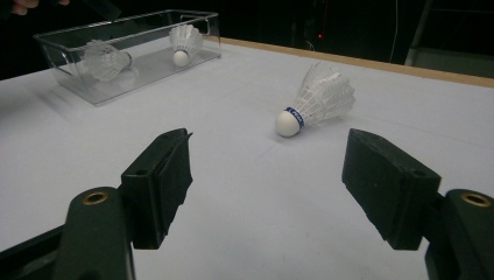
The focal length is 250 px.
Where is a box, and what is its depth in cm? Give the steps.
Pixel: (152, 68)
Endpoints: (52, 72), (220, 40)
Span in the image = √((220 − 52)² + (72 − 40)²) = 171 px
Physical span ≈ 27.4 cm
Distance = focal length × physical span ÷ span in the image = 250 × 27.4 ÷ 171 = 40.1 cm
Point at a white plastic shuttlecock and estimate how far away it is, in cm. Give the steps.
Pixel: (107, 61)
Endpoints: (98, 78), (113, 46)
Span in the image = √((113 − 98)² + (78 − 46)²) = 35 px
Physical span ≈ 4.6 cm
Distance = focal length × physical span ÷ span in the image = 250 × 4.6 ÷ 35 = 32.9 cm
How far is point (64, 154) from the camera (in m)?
0.257
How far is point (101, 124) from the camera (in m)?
0.302
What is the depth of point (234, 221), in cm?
17.8
